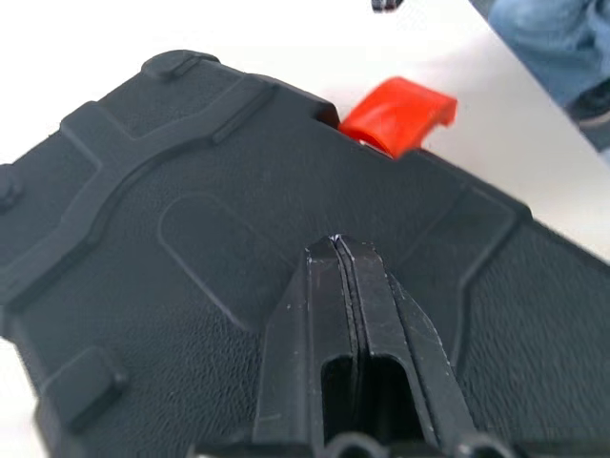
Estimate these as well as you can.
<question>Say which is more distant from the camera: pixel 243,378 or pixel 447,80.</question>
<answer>pixel 447,80</answer>
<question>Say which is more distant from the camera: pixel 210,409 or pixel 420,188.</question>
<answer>pixel 420,188</answer>
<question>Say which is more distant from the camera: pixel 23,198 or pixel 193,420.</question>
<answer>pixel 23,198</answer>
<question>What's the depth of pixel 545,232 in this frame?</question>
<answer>0.103 m</answer>
